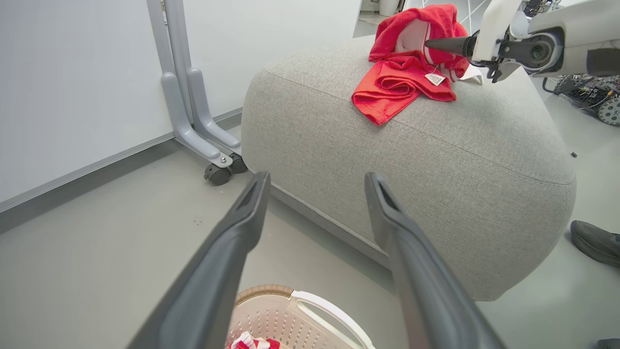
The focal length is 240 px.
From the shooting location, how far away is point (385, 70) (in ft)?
1.193

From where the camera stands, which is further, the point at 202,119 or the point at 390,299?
the point at 202,119

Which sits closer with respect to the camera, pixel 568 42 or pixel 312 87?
pixel 568 42

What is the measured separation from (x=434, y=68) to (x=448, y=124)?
12.7 centimetres

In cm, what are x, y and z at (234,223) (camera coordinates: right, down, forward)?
(-2.5, 1.9, 7.7)

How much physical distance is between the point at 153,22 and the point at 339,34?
874 mm

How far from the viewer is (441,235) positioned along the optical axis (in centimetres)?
33.3

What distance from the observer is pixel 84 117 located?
18.22 inches

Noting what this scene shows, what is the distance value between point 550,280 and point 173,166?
1.008 m

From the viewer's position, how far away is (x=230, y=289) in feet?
0.219

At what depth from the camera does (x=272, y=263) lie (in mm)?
484

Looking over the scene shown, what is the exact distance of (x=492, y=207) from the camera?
0.958 ft

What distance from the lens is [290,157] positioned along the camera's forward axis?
0.427 metres

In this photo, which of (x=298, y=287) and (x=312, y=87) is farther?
(x=298, y=287)

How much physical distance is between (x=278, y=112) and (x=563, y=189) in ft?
1.330

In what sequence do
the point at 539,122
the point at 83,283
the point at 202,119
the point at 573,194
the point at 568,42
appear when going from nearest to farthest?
the point at 568,42 → the point at 573,194 → the point at 539,122 → the point at 83,283 → the point at 202,119

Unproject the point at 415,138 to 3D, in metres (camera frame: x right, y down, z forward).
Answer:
(0.142, -0.038, 0.321)

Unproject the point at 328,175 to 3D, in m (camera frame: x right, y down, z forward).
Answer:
(0.030, 0.015, 0.396)

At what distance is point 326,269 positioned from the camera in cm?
49.2

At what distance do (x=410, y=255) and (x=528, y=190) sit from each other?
0.313 meters

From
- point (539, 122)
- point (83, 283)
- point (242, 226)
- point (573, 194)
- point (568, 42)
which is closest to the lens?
point (242, 226)

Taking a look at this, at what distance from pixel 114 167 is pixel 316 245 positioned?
57.1cm

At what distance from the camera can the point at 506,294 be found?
20.01 inches
